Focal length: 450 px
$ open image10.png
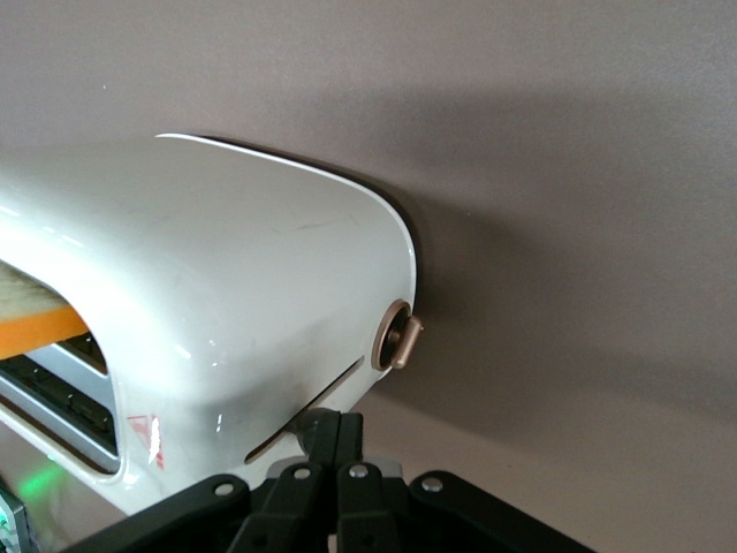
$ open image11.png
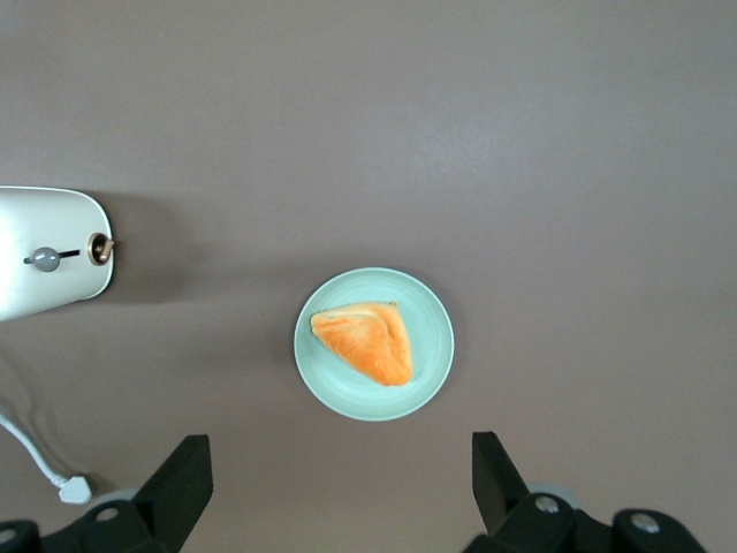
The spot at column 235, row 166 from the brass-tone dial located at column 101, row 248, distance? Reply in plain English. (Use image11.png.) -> The estimated distance from the brass-tone dial located at column 101, row 248 to the spot at column 235, row 166 is 184mm.
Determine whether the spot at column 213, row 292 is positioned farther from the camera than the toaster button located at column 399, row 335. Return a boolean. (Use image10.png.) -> false
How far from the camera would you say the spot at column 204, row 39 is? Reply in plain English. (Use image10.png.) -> Seen from the camera, the spot at column 204, row 39 lies at a depth of 290mm.
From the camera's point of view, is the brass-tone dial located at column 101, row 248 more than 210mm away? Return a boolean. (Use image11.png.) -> true
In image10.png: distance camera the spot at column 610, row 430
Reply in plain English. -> The depth of the spot at column 610, row 430 is 242mm.
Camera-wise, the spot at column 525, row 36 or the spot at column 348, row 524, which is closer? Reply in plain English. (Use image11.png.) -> Between the spot at column 525, row 36 and the spot at column 348, row 524, the one closer to the camera is the spot at column 525, row 36.
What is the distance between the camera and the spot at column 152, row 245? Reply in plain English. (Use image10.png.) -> Looking through the camera, the spot at column 152, row 245 is about 146mm away.
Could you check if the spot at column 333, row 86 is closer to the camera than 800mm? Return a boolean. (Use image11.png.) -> true
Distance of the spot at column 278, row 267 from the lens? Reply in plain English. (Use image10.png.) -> From where the picture was taken, the spot at column 278, row 267 is about 165mm away.
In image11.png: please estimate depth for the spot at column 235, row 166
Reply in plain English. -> The spot at column 235, row 166 sits 543mm from the camera.
